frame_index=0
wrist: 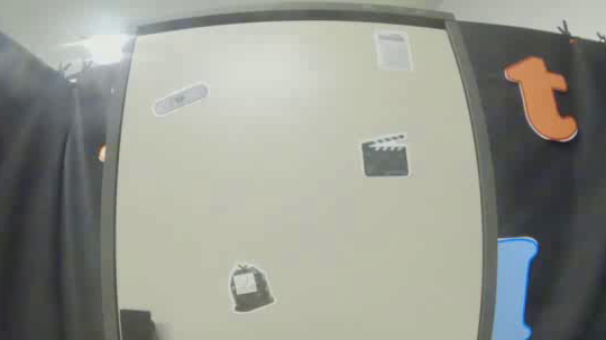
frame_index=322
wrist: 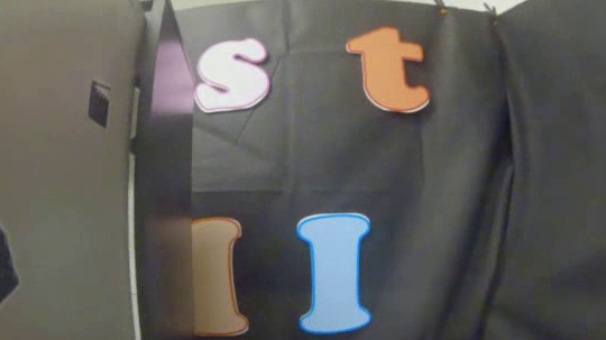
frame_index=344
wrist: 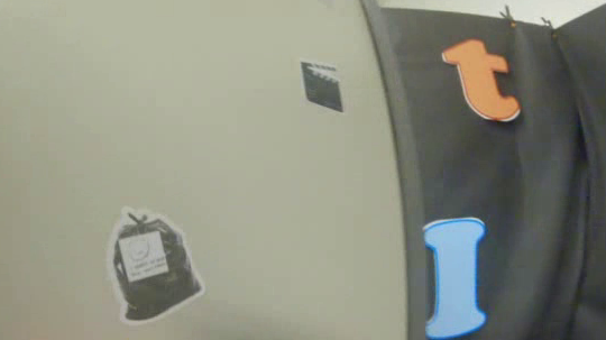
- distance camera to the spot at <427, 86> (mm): 852
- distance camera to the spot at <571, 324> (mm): 707
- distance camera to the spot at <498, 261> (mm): 754
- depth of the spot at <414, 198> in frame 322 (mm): 816
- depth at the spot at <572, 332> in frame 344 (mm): 702
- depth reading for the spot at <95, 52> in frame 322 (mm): 268
